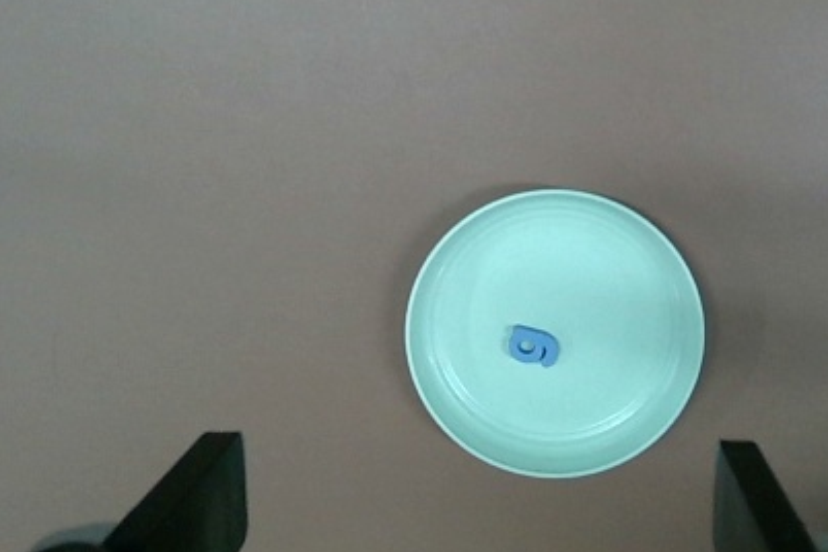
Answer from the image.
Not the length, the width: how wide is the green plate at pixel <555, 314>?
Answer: That'd be about 199 mm.
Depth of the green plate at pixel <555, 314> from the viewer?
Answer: Close to 552 mm.
